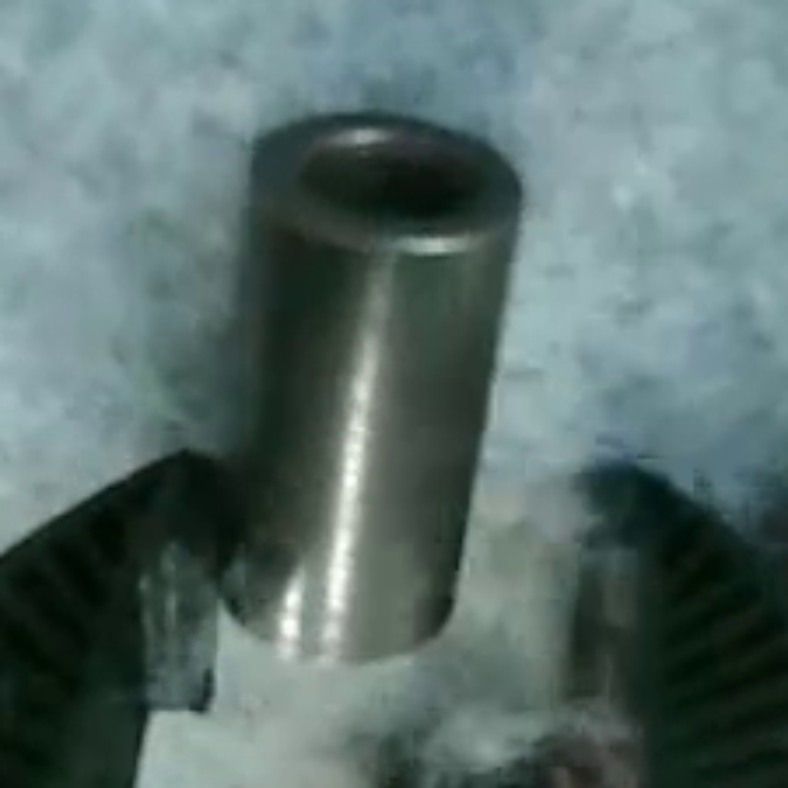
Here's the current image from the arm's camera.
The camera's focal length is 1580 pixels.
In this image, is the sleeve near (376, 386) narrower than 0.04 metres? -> yep
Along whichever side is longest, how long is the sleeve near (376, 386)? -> approximately 0.04 metres
